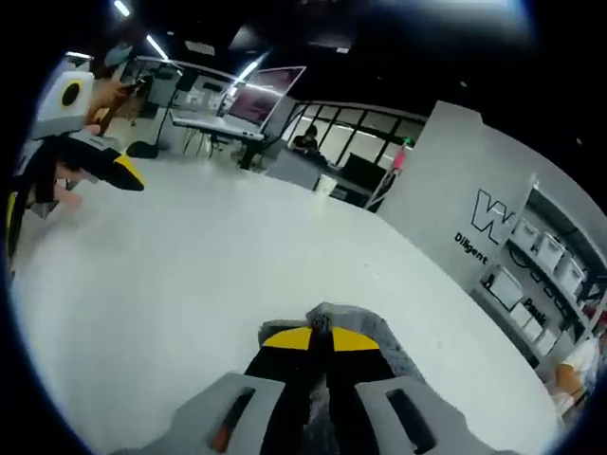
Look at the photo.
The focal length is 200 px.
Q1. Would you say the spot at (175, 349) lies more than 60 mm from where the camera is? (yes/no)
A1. yes

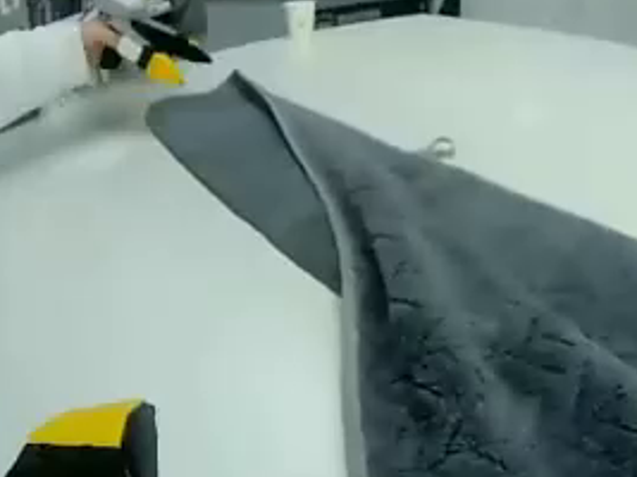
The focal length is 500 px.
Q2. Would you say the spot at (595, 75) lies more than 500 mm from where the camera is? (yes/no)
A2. yes

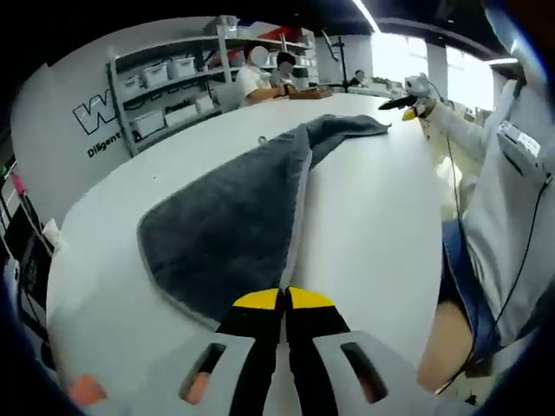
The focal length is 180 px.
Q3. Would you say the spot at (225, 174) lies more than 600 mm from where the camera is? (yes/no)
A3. no

